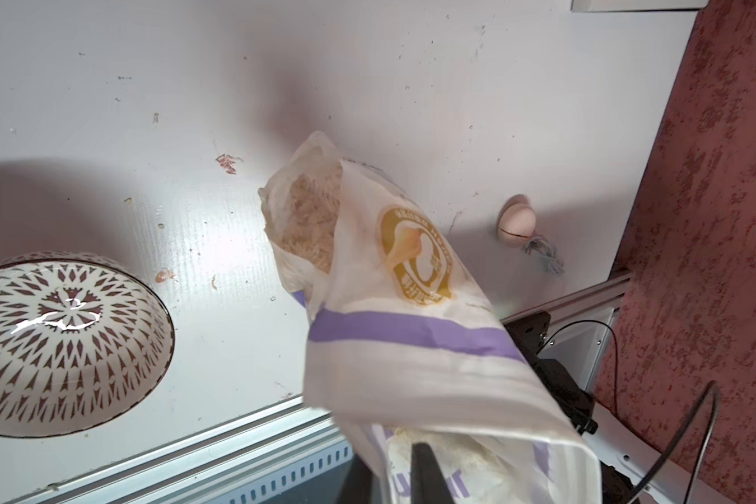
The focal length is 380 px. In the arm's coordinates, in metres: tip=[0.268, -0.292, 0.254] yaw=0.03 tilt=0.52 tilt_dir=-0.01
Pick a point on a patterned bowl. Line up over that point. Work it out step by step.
Patterned bowl: pixel (40, 347)
Where the gripper would land: (231, 181)
Offset right in the picture ~ -0.135 m
Offset up in the picture ~ -0.077 m
Picture right, in the arm's axes = (cos(yaw), sin(yaw)) = (cos(0.03), sin(0.03)) = (1.000, 0.030)
Picture up, in the arm's axes = (-sin(yaw), cos(yaw)) = (-0.030, 1.000)
Move = offset right * picture right + offset up * picture up = -0.135 * (1.000, 0.030) + (-0.077) * (-0.030, 1.000) = (-0.133, -0.081) m
New position = tip + move = (0.268, -0.292) + (-0.133, -0.081) = (0.135, -0.373) m
Length of the move = sqrt((-0.133)**2 + (-0.081)**2) = 0.156 m
Lined up to begin with (within 0.02 m)? 0.156 >= 0.02, so no
